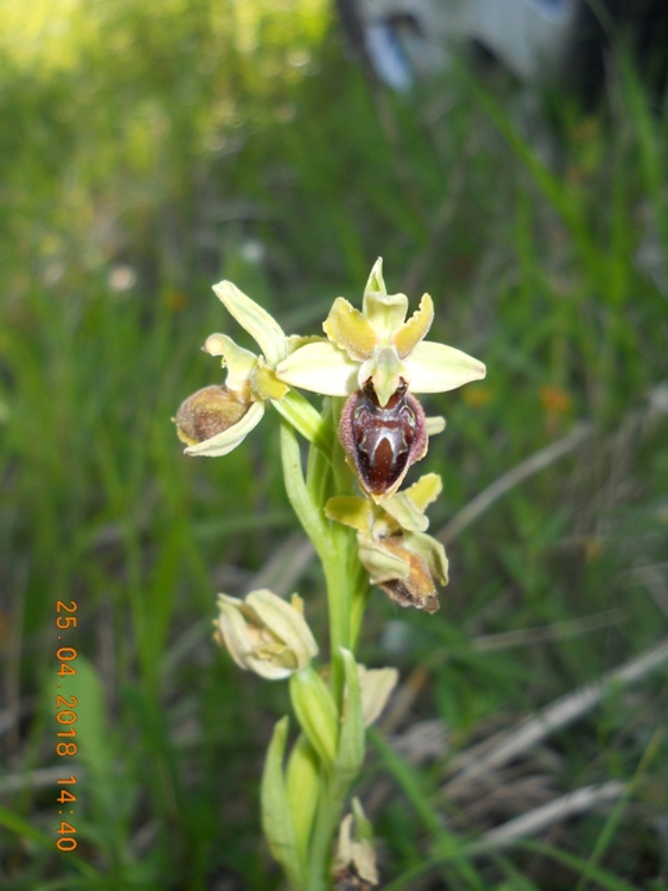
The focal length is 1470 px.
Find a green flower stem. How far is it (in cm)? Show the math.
Location: (340, 621)
Opposite edges: (327, 404), (327, 884)
Span in the image = 884 - 404 = 480 px
Physical span ≈ 4.9 cm
Distance = focal length × physical span / span in the image = 1470 × 4.9 / 480 = 15.0 cm
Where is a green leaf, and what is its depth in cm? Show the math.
Location: (351, 723)
Opposite edges: (350, 650), (351, 781)
Span in the image = √((351 - 350)² + (781 - 650)²) = 131 px
Physical span ≈ 1.3 cm
Distance = focal length × physical span / span in the image = 1470 × 1.3 / 131 = 14.6 cm
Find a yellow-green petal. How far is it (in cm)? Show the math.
Location: (253, 320)
Opposite edges: (220, 281), (284, 357)
Span in the image = √((284 - 220)² + (357 - 281)²) = 99 px
Physical span ≈ 1.0 cm
Distance = focal length × physical span / span in the image = 1470 × 1.0 / 99 = 14.8 cm
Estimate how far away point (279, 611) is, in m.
0.154
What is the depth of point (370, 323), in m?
0.150
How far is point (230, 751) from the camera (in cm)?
22.1
